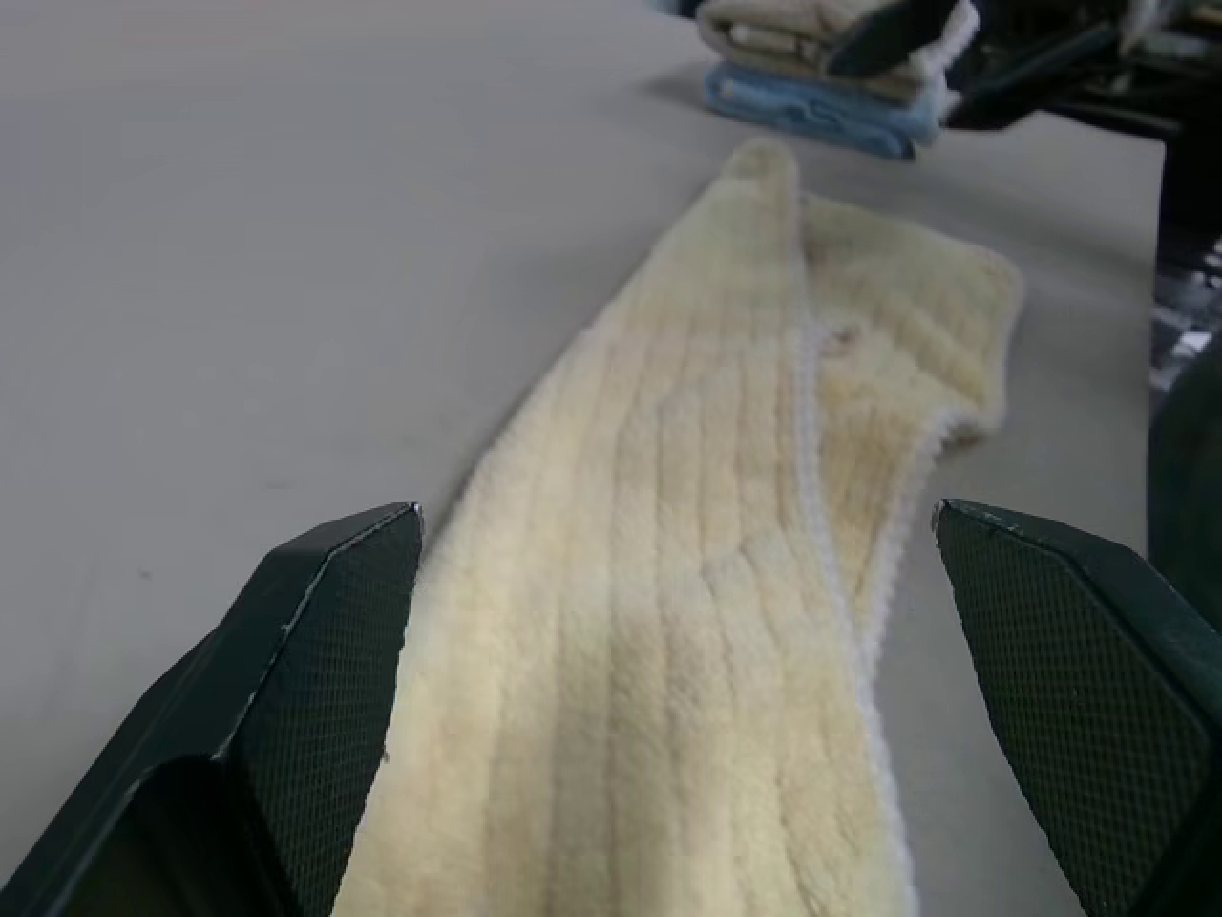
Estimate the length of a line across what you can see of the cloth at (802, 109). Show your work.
True size ~ 16.4 cm
Opposite edges: (704, 96), (939, 129)
Apparent size = sqrt((939 - 704)**2 + (129 - 96)**2) = 237 px
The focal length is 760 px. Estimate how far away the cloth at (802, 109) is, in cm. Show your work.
Depth = focal length * true size / apparent size = 760 * 16.4 / 237 = 52.6 cm
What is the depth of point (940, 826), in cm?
16.0
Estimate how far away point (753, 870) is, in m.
0.145
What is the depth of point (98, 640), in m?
0.176
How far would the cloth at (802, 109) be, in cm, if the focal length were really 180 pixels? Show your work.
Depth = focal length * true size / apparent size = 180 * 16.4 / 237 = 12.5 cm
